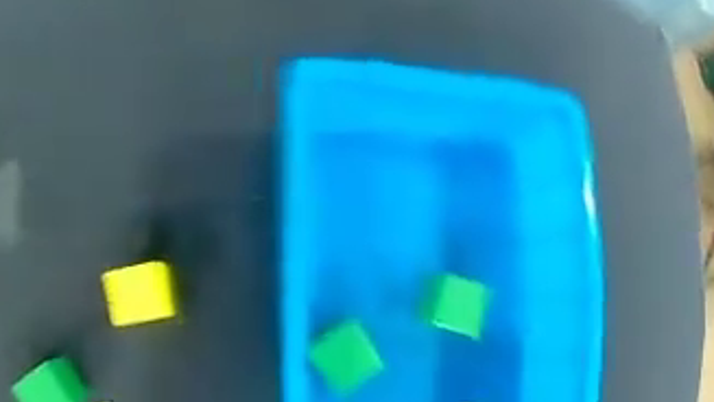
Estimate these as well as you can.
Should the operator aim the camera further right or left to frame the yellow cube located at x=140, y=293 in the middle?
Answer: left
If a text caption were centered exactly between the yellow cube located at x=140, y=293 and the small green cube located at x=343, y=352, on which side of the caption would the small green cube located at x=343, y=352 be: left or right?
Answer: right
